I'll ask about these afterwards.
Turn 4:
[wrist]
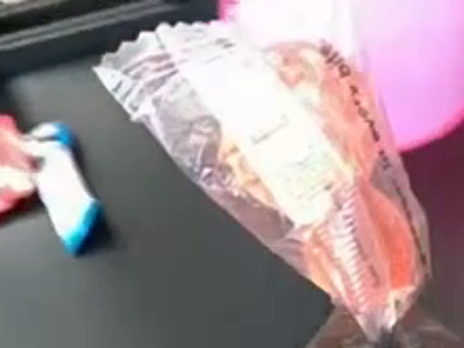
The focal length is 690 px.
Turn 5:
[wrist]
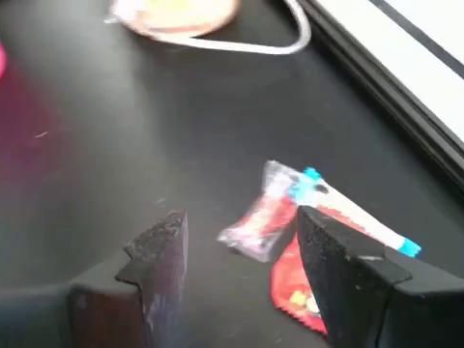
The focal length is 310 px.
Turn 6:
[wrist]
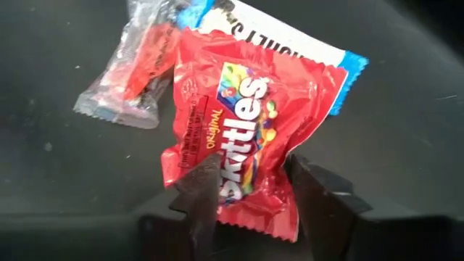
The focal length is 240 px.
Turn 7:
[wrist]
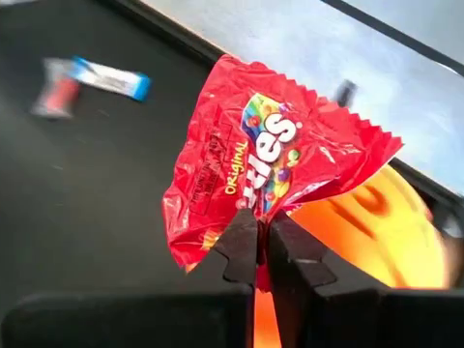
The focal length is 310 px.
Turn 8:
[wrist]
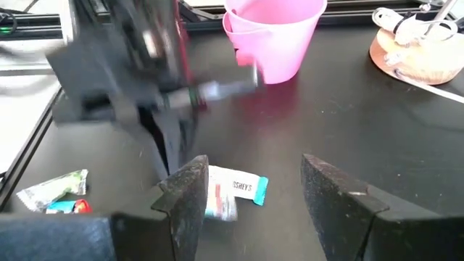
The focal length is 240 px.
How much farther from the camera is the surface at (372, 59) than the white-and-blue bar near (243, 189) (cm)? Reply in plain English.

Around 13.9 centimetres deeper.

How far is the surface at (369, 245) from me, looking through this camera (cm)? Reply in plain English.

6.1 centimetres from the camera.

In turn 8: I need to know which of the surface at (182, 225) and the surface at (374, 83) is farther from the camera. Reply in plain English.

The surface at (374, 83), by depth.

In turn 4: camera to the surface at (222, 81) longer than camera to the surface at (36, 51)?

no

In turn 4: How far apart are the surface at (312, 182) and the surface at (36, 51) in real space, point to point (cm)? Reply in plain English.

That's roughly 53.7 centimetres.

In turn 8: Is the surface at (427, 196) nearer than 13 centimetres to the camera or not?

no

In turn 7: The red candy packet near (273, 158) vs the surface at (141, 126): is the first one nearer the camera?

yes

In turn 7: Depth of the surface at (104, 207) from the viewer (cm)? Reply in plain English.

Depth: 34.9 centimetres.

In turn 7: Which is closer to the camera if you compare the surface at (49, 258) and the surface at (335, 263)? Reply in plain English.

The surface at (335, 263) is nearer the lens.

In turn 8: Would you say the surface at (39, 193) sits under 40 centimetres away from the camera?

yes

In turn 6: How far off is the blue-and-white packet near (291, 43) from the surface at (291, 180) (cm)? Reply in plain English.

Best guess: 6.0 centimetres.

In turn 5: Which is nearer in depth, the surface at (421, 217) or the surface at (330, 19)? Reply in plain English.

The surface at (421, 217) is closer.

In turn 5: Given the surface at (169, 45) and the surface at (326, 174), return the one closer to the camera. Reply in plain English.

The surface at (326, 174) is nearer the lens.

